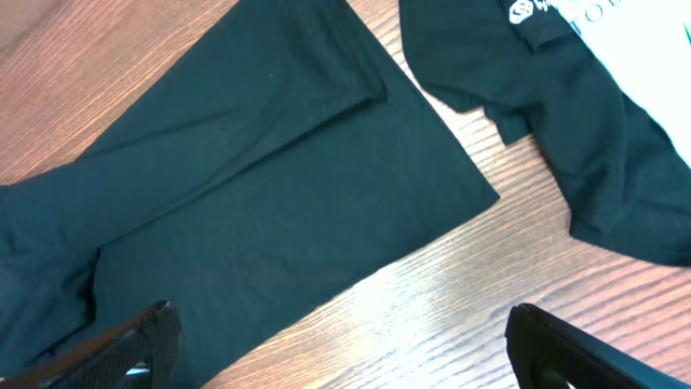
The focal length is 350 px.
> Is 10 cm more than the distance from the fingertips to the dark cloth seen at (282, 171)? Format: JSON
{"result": false}
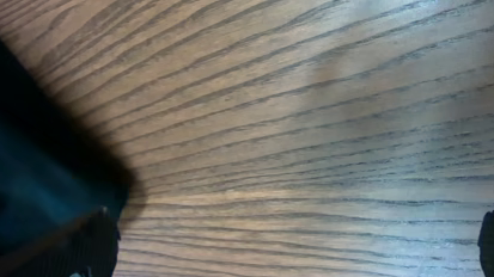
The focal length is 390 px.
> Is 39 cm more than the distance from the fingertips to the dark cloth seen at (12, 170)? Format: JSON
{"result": true}
